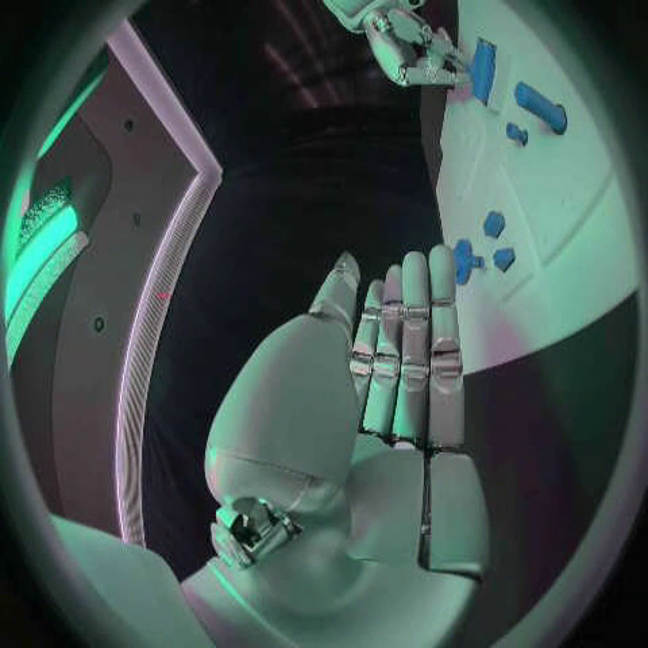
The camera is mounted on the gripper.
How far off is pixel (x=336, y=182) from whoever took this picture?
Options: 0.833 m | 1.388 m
0.833 m

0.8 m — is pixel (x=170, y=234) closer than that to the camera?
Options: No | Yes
No

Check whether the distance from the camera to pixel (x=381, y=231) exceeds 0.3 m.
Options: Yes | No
Yes

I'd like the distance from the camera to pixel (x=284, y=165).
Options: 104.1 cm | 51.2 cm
104.1 cm

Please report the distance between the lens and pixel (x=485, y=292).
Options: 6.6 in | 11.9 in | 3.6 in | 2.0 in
6.6 in

